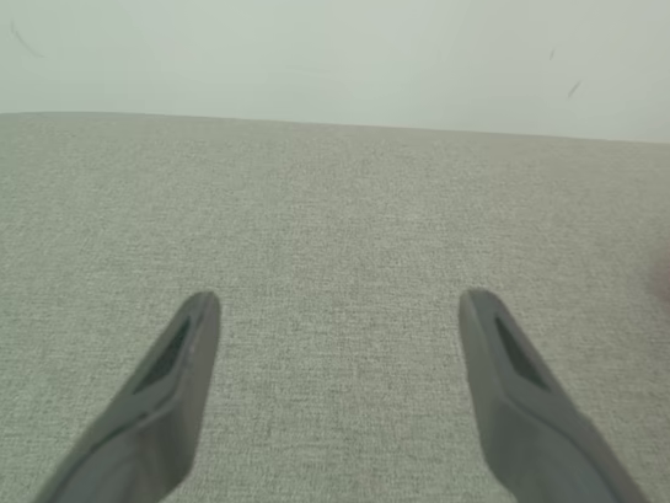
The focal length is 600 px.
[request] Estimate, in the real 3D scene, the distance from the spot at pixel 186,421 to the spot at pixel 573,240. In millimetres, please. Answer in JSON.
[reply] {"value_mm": 296}
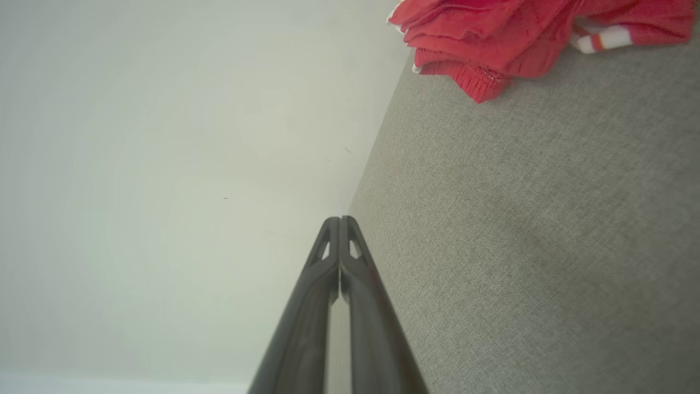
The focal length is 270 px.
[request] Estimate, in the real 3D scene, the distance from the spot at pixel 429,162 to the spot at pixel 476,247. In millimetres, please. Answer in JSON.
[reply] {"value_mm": 115}
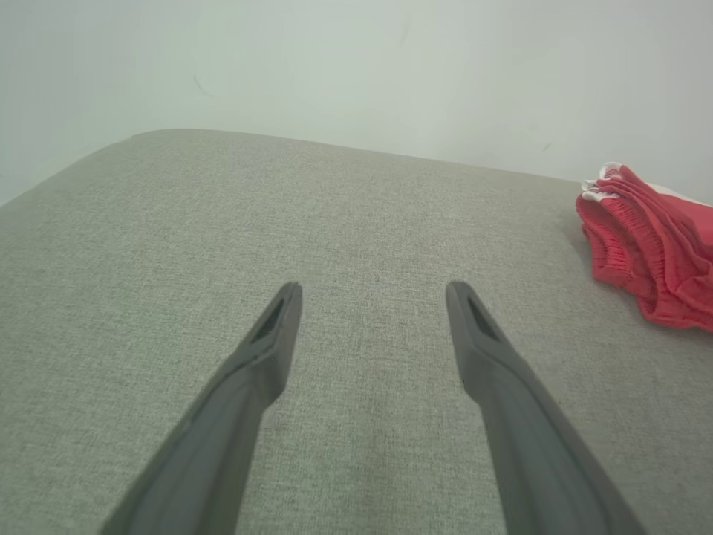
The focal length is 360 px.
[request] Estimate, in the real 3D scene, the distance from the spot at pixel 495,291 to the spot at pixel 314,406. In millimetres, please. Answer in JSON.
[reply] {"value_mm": 144}
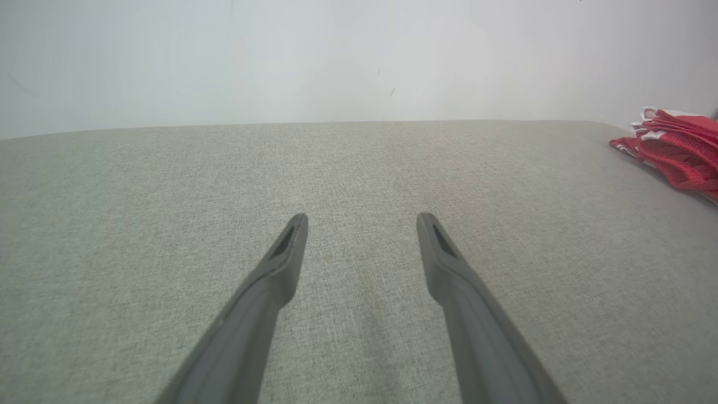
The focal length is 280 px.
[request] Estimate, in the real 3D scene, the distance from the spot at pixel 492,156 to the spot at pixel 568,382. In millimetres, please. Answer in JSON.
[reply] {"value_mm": 240}
